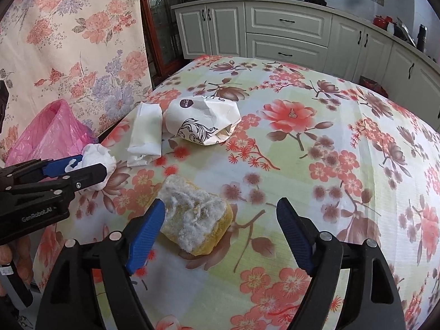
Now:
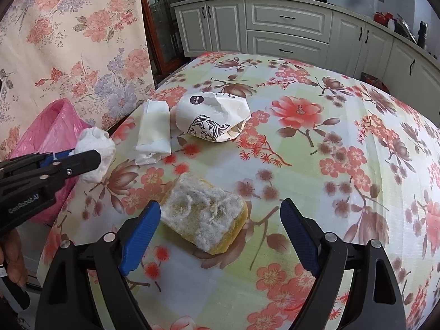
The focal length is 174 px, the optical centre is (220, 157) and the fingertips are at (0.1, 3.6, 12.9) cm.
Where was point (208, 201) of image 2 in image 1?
[192, 203]
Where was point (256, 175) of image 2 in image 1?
[244, 178]
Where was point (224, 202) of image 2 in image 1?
[207, 205]
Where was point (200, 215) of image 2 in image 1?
[184, 216]
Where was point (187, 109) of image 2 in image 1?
[177, 113]
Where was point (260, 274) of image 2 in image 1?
[244, 277]
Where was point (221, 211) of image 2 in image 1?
[204, 213]
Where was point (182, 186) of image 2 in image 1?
[168, 188]
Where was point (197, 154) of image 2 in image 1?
[186, 157]
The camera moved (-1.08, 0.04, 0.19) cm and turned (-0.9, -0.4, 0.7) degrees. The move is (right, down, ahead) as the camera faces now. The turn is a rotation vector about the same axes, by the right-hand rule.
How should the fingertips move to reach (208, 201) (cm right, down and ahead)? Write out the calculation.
In image 1: (192, 203)
Lens distortion: small
Corrected for the turn = (192, 203) rotated by (0.9, 0.4, -0.7) degrees = (194, 200)
Parallax in x = 194 - 208 = -14 px
Pixels from centre = 194 - 220 = -26 px
Depth = (focal length · move right - pixels from centre · move ahead) / parallax = (174 · (-1.08) - (-26) · 0.19) / (-14) = (-187.92 - (-4.94)) / (-14) = -182.98 / (-14) = 13.1 cm
Right of the camera = (x - centre x) · depth / focal length = (208 - 220) · 13.1 / 174 = -0.9 cm
Down from the camera = (y - centre y) · depth / focal length = (201 - 157) · 13.1 / 174 = 3.3 cm
From the fingertips = (right, down, depth) - fingertips = (-0.9, 3.3, 13.1) - (0.1, 3.6, 12.9) = (-1.0, -0.3, 0.2) cm
Between the fingers? yes
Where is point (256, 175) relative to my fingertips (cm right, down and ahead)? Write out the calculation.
In image 1: (244, 178)
Lens distortion: small
Corrected for the turn = (244, 178) rotated by (0.9, 0.4, -0.7) degrees = (245, 175)
Parallax in x = 245 - 256 = -11 px
Pixels from centre = 245 - 220 = 25 px
Depth = (focal length · move right - pixels from centre · move ahead) / parallax = (174 · (-1.08) - 25 · 0.19) / (-11) = (-187.92 - 4.75) / (-11) = -192.67 / (-11) = 17.5 cm
Right of the camera = (x - centre x) · depth / focal length = (256 - 220) · 17.5 / 174 = 3.6 cm
Down from the camera = (y - centre y) · depth / focal length = (175 - 157) · 17.5 / 174 = 1.8 cm
From the fingertips = (right, down, depth) - fingertips = (3.6, 1.8, 17.5) - (0.1, 3.6, 12.9) = (3.5, -1.8, 4.6) cm
Between the fingers? no
